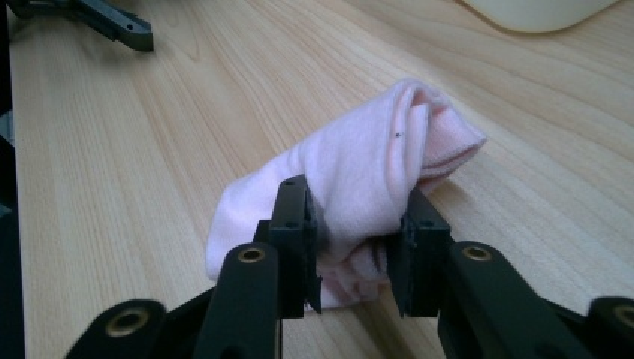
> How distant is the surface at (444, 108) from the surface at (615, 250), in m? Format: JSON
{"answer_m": 0.071}
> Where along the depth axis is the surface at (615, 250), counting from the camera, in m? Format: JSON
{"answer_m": 0.100}
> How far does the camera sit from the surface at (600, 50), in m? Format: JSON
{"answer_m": 0.134}
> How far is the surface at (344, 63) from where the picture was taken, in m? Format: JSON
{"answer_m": 0.167}
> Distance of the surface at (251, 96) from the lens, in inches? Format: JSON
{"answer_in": 6.8}
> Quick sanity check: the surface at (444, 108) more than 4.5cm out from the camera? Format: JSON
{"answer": true}
